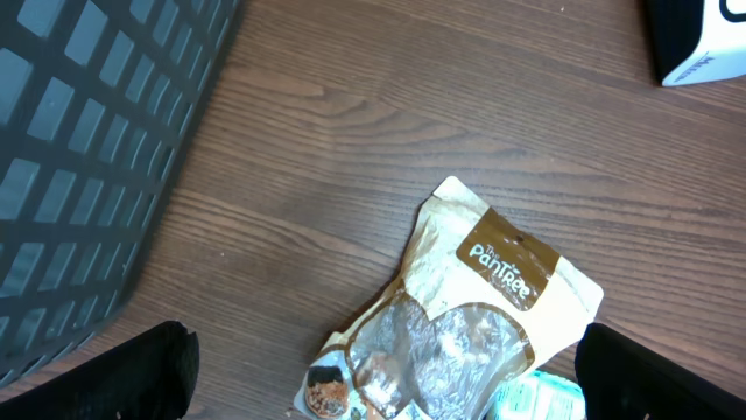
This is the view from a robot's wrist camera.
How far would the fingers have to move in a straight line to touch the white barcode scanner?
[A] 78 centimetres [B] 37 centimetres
B
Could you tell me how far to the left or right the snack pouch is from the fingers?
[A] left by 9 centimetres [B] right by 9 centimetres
B
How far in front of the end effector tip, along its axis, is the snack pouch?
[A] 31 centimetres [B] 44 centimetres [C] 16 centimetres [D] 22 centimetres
C
